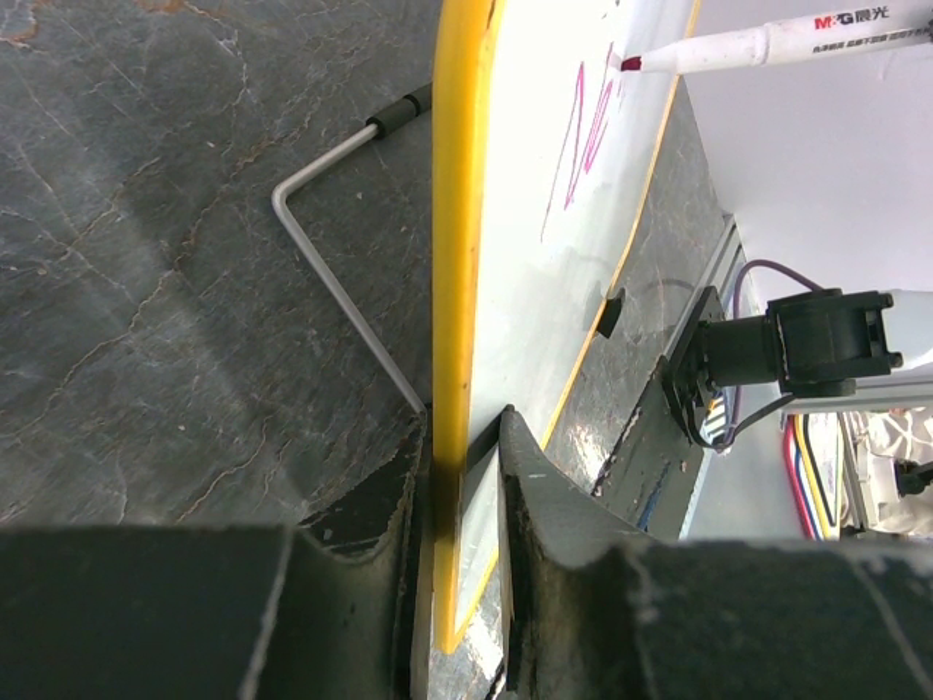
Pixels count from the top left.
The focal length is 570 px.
**Question:** Left or right of the gripper: the marker?
**Answer:** right

**Question:** how far forward must the claw go to be level with the marker
(Unit: metres)
**Answer:** 0.058

